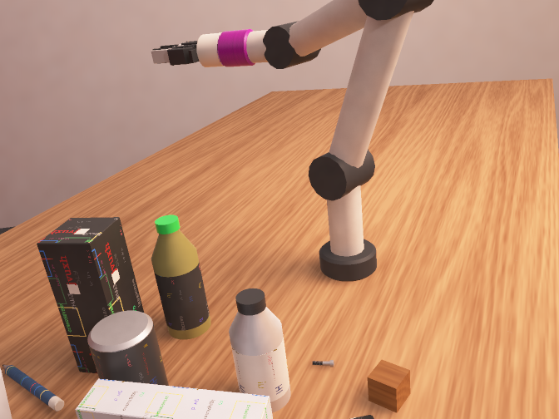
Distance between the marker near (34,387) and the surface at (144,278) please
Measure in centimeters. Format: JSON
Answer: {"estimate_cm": 27.4}
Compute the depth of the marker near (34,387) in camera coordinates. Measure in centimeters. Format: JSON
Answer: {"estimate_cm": 59.6}
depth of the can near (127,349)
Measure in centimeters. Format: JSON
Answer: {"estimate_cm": 48.0}
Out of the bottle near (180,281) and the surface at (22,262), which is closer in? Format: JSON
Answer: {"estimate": "bottle near (180,281)"}
